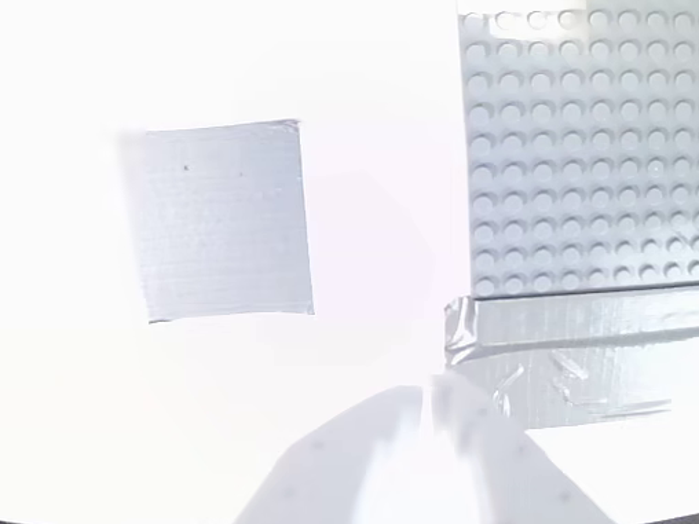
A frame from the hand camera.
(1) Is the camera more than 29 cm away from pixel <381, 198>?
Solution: No
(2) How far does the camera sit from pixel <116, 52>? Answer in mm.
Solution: ~186 mm
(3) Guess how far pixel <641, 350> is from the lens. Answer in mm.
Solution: ~212 mm
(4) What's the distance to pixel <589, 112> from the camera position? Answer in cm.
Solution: ~18.4 cm
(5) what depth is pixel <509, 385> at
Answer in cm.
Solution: ~22.1 cm
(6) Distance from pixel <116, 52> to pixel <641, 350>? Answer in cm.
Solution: ~17.4 cm
